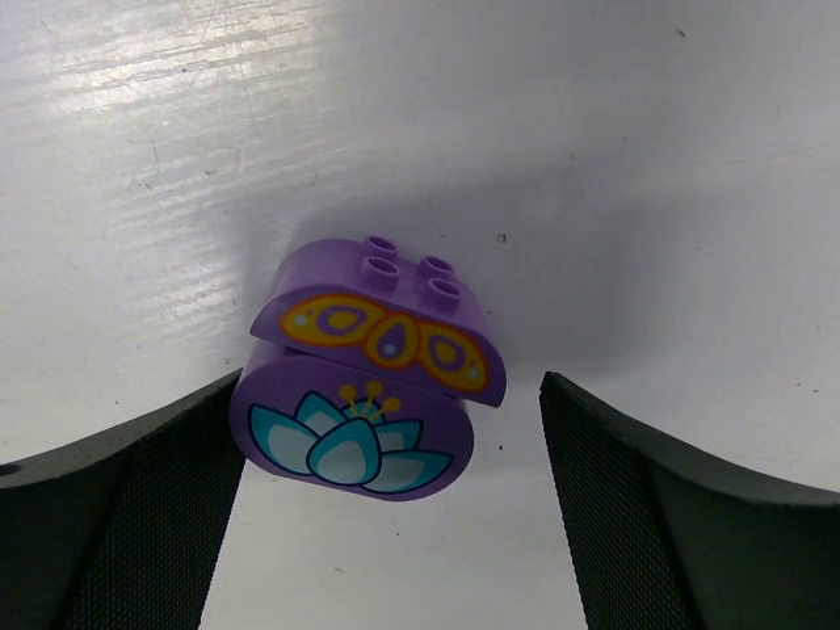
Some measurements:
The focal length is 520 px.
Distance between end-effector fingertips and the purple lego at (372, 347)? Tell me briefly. From the end effector fingertips to the purple lego at (372, 347) it is 4.3 cm.
